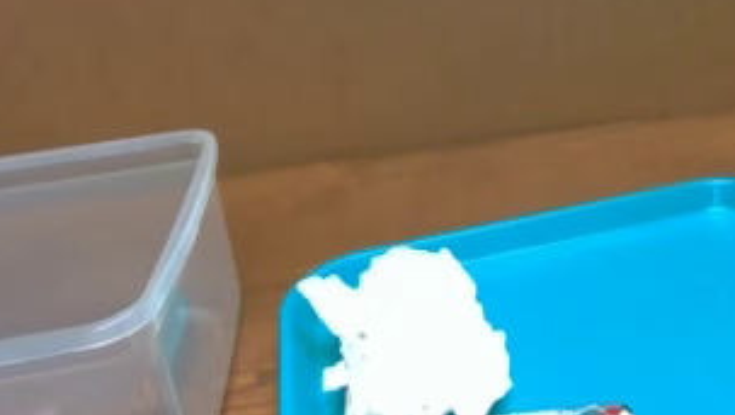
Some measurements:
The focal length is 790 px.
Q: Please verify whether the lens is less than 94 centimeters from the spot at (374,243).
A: yes
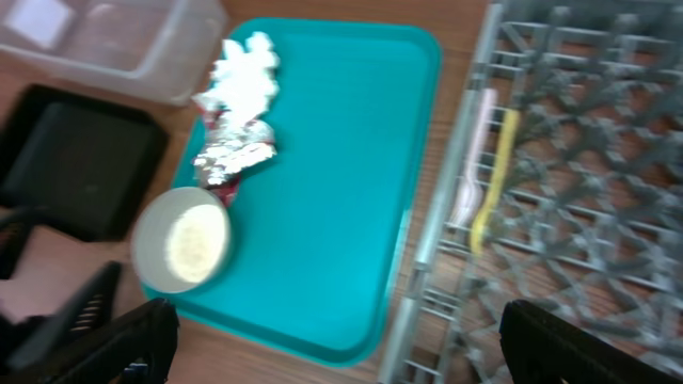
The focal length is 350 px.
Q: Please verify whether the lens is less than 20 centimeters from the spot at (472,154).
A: no
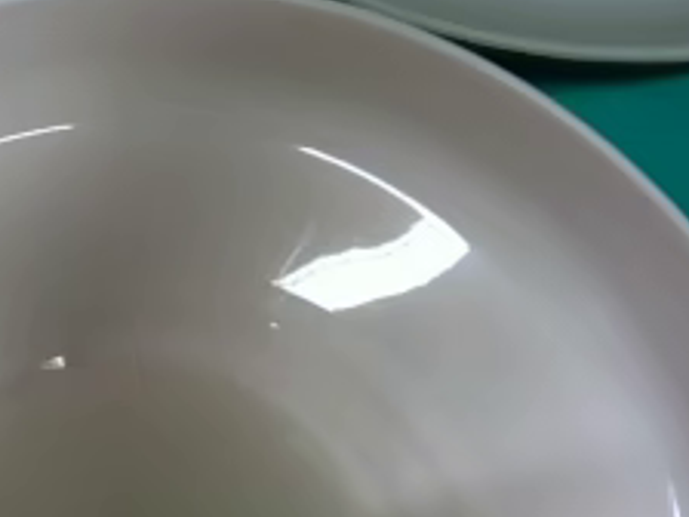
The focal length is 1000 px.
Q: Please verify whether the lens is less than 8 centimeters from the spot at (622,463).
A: no
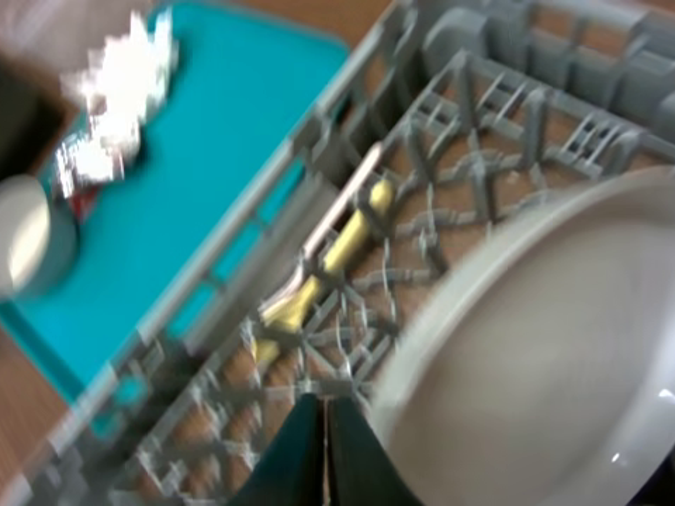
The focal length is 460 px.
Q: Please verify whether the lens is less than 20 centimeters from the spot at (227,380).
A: no
